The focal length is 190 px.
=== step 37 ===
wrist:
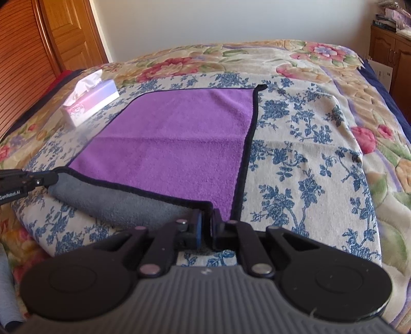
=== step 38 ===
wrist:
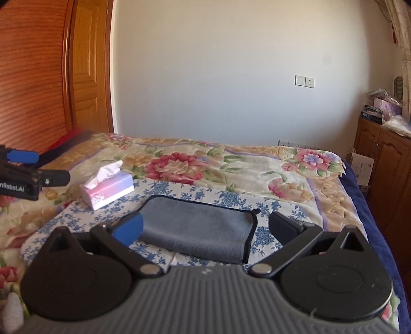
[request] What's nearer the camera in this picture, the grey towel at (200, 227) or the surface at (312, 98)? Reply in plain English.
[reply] Of the grey towel at (200, 227) and the surface at (312, 98), the lower depth value goes to the grey towel at (200, 227).
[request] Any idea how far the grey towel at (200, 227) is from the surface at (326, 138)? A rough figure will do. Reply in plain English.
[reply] The actual distance between the grey towel at (200, 227) and the surface at (326, 138) is close to 154 centimeters.
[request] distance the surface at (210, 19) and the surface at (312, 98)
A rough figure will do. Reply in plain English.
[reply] distance from the surface at (210, 19) to the surface at (312, 98) is roughly 110 centimeters
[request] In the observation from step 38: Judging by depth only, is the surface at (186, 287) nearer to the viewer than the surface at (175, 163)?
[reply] Yes.
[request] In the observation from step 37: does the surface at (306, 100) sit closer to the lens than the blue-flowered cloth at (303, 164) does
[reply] No.
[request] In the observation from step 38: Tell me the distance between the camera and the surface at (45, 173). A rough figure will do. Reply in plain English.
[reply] The distance between the lens and the surface at (45, 173) is 14 centimeters.
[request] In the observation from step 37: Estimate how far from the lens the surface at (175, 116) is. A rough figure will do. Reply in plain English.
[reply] The z-distance from the camera to the surface at (175, 116) is 31 centimeters.
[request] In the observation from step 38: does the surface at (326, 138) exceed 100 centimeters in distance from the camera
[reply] Yes.
